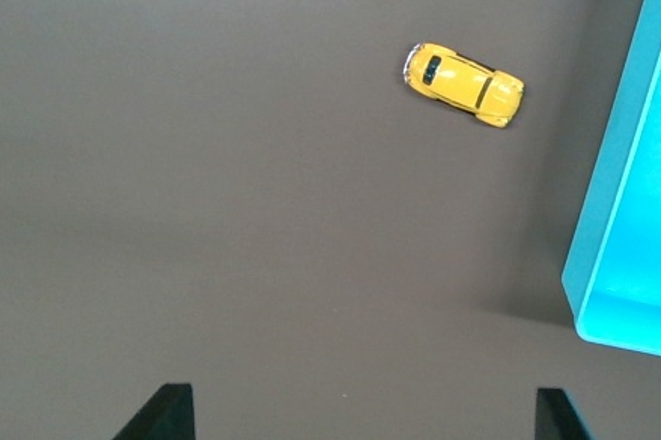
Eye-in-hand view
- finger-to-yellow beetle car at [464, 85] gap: 38.8 cm
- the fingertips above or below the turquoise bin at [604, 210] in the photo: below
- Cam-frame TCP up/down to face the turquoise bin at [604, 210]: up
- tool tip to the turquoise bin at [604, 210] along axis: 27.6 cm
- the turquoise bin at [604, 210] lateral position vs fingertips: right 16.1 cm
